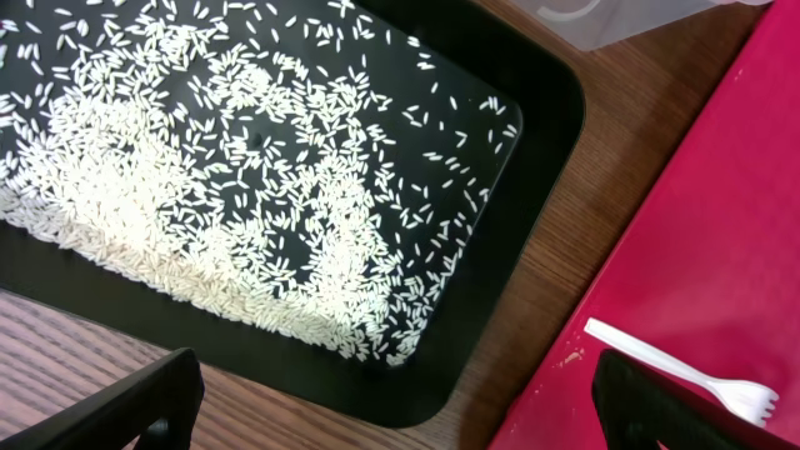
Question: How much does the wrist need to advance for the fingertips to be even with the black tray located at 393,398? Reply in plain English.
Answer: Ignoring sideways offset, the black tray located at 393,398 is ahead of the fingertips along the gripper's axis by 7.6 cm.

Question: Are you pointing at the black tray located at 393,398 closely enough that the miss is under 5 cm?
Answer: no

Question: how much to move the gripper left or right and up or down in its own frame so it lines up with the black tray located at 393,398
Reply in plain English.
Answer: The alignment correction needed for the black tray located at 393,398 in the gripper's own frame is 0.3 cm to the left and 9.7 cm down.

